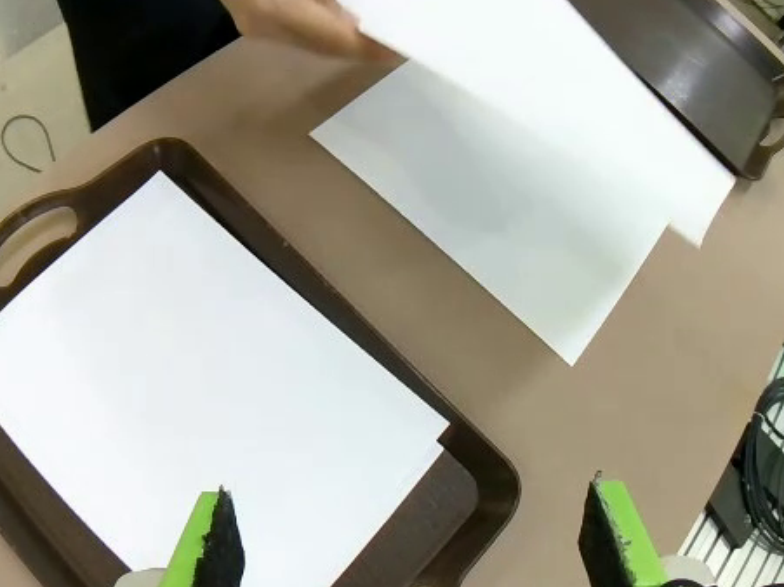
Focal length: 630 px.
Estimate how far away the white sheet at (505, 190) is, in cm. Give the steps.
Real span ≈ 29.3 cm
Edges: (382, 81), (622, 293)
Span in the image = √((622 − 382)² + (293 − 81)²) = 320 px
Distance from the camera = focal length × real span ÷ span in the image = 630 × 29.3 ÷ 320 = 57.7 cm
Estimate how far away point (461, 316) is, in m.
0.49
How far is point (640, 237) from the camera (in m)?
0.57
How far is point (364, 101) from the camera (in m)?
0.55
